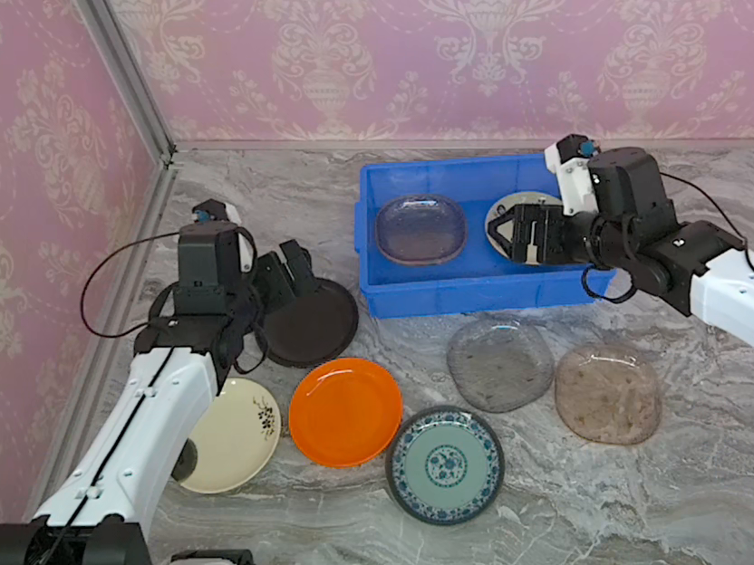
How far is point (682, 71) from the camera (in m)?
1.15
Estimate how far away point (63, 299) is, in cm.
97.0
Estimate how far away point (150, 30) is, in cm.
108.9
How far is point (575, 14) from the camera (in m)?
1.06
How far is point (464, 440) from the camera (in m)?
0.89
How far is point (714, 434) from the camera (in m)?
0.89
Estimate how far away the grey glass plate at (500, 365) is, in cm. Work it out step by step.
Real size ~ 14.9 cm
Edge pixels: (448, 365), (553, 365)
Size in pixels = 553 - 448 = 105 px
Focal length ~ 670 px
Depth = focal length * real size / size in pixels = 670 * 14.9 / 105 = 95.1 cm
